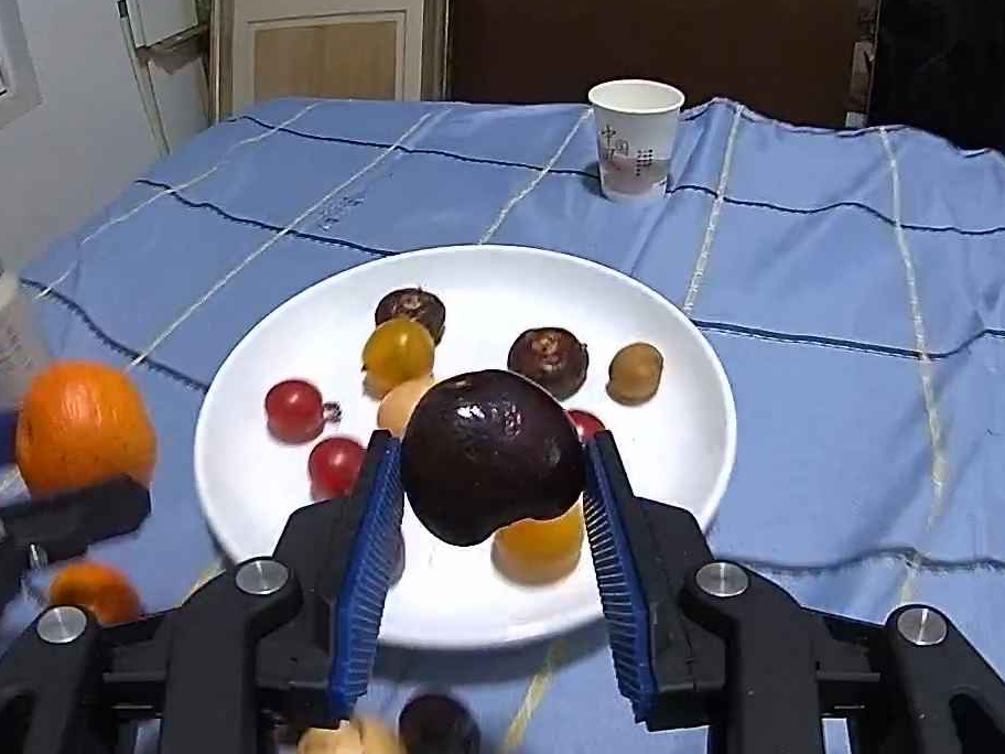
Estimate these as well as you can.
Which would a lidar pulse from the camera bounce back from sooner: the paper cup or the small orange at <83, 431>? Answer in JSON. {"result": "the small orange"}
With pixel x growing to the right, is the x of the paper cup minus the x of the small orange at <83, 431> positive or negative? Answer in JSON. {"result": "positive"}
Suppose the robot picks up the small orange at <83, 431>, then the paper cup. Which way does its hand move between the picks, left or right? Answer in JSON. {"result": "right"}
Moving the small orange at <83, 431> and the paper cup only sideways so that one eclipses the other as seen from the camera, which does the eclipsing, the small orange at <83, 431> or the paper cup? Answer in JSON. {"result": "the small orange"}
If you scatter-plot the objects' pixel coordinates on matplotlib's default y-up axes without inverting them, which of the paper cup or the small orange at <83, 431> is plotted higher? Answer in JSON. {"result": "the small orange"}
